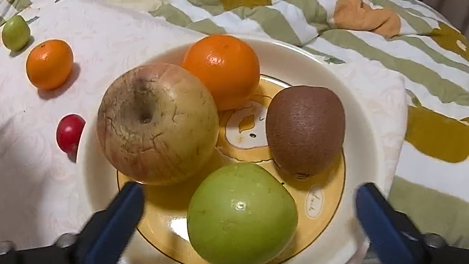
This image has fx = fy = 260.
Against the green fruit seen at x=241, y=215, in depth from the camera, the cream plate seen at x=358, y=134 is farther.
Carrying the cream plate seen at x=358, y=134 to the green fruit seen at x=241, y=215 means a horizontal move to the left in the frame.
Moving the green fruit seen at x=241, y=215 over to the wrinkled apple requires a horizontal shift in the frame to the left.
The displacement taking the kiwi seen at x=306, y=131 to the cream plate seen at x=358, y=134, expressed in the camera's left/right, up/down and forward/back, is 4 centimeters to the right, 0 centimeters down and 2 centimeters forward.
